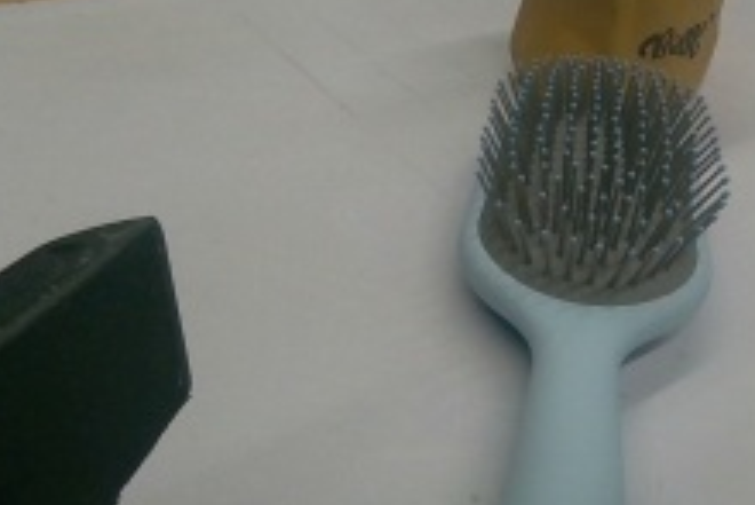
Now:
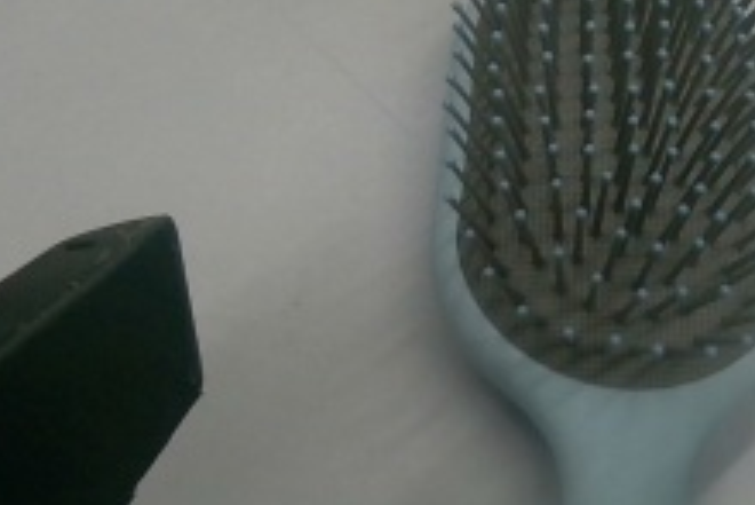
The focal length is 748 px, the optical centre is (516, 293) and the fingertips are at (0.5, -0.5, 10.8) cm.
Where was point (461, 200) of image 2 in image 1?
[485, 203]
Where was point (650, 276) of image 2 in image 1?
[604, 237]
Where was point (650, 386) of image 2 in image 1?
[598, 303]
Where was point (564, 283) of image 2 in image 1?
[544, 241]
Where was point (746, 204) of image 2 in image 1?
[670, 209]
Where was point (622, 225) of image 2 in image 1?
[590, 211]
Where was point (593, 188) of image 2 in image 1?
[572, 196]
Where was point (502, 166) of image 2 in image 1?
[513, 188]
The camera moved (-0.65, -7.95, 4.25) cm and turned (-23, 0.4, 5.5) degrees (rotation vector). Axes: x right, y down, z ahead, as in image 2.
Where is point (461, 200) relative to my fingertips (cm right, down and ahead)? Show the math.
Same point in image 1: (485, 203)
Lens distortion: small
Without the rotation = (485, 203) rotated by (23, -0.4, -5.5) degrees = (449, -132)
Disparity in y = -132 − 200 = -332 px
Pixels from centre = -132 − 293 = -425 px
Depth = (focal length × move down − pixels from centre × move ahead) ÷ disparity = (748 × (-7.95) − (-425) × 4.25) ÷ (-332) = (-5946.6 − (-1806.25)) ÷ (-332) = -4140.35 ÷ (-332) = 12.5 cm
Right of the camera = (x − centre x) × depth ÷ focal length = (461 − 516) × 12.5 ÷ 748 = -0.9 cm
Down from the camera = (y − centre y) × depth ÷ focal length = (200 − 293) × 12.5 ÷ 748 = -1.6 cm
Offset = (right, down, depth) − fingertips = (-0.9, -1.6, 12.5) − (0.5, -0.5, 10.8) = (-1.4, -1.1, 1.7) cm
Between the fingers? no
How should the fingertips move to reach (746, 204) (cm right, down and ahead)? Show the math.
Same point in image 1: (670, 209)
Lens distortion: small
Without the rotation = (670, 209) rotated by (23, -0.4, -5.5) degrees = (660, -145)
Disparity in y = -145 − 204 = -349 px
Pixels from centre = -145 − 293 = -438 px
Depth = (focal length × move down − pixels from centre × move ahead) ÷ disparity = (748 × (-7.95) − (-438) × 4.25) ÷ (-349) = (-5946.6 − (-1861.5)) ÷ (-349) = -4085.1 ÷ (-349) = 11.7 cm
Right of the camera = (x − centre x) × depth ÷ focal length = (746 − 516) × 11.7 ÷ 748 = 3.6 cm
Down from the camera = (y − centre y) × depth ÷ focal length = (204 − 293) × 11.7 ÷ 748 = -1.4 cm
Offset = (right, down, depth) − fingertips = (3.6, -1.4, 11.7) − (0.5, -0.5, 10.8) = (3.1, -0.9, 0.9) cm
Between the fingers? maybe
